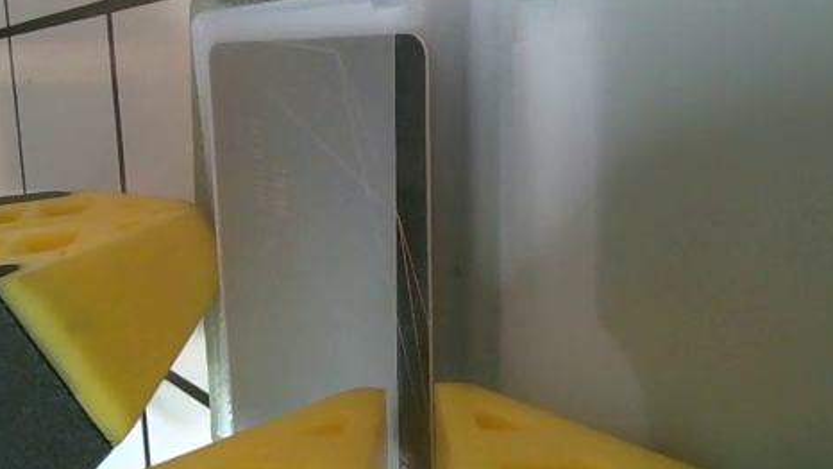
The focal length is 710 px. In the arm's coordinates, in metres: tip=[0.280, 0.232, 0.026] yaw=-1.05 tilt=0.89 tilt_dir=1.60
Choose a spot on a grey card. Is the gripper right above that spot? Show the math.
Grey card: at (304, 210)
Where the gripper would land: (418, 421)
Gap right in the picture ≈ -0.026 m
Gap up in the picture ≈ 0.025 m
Picture right, in the arm's axes = (cos(yaw), sin(yaw)) = (cos(-1.05), sin(-1.05)) = (0.498, -0.867)
Picture up, in the arm's axes = (-sin(yaw), cos(yaw)) = (0.867, 0.498)
Move = gap right × picture right + gap up × picture up = -0.026 × (0.498, -0.867) + 0.025 × (0.867, 0.498) = (0.009, 0.035) m
New position = tip + move = (0.280, 0.232) + (0.009, 0.035) = (0.289, 0.267) m
Length of the move = √(0.009² + 0.035²) = 0.036 m
Lined up (within 0.02 m)? 0.036 ≥ 0.02, so no
